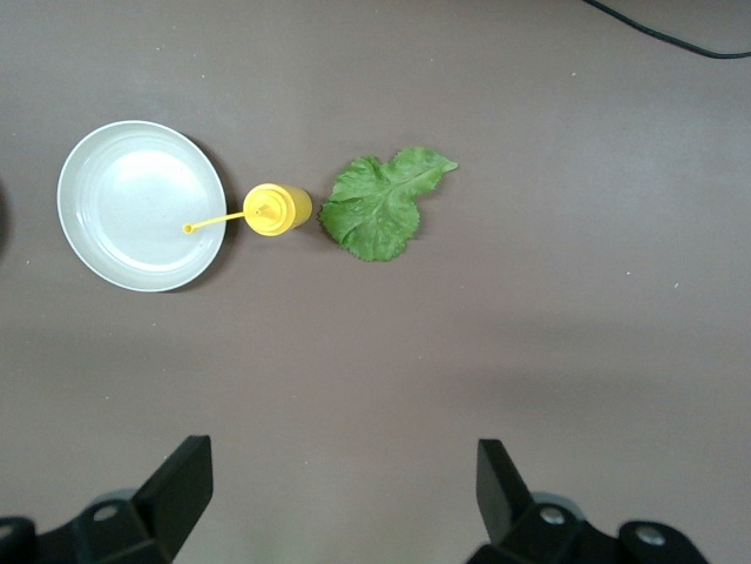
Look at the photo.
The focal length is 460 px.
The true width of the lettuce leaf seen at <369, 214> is 10 cm.
